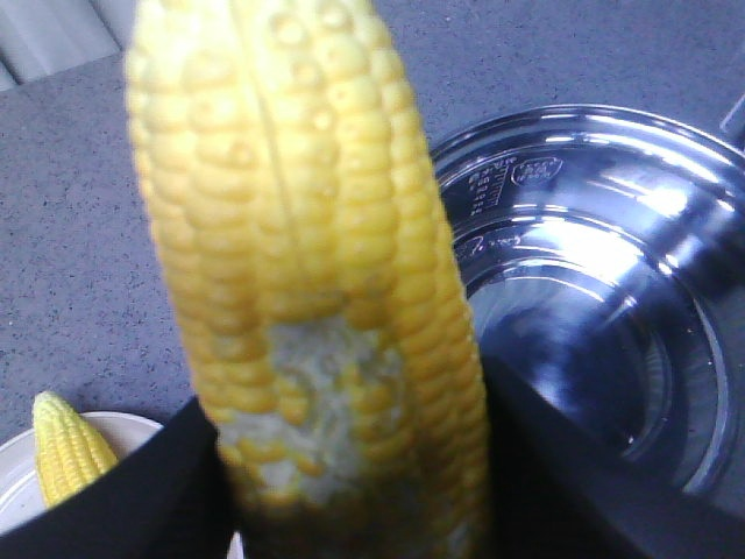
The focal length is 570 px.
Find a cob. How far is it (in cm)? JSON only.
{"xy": [300, 233], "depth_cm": 7.6}
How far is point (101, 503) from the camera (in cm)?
7.0
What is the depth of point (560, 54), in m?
0.515
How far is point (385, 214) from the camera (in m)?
0.080
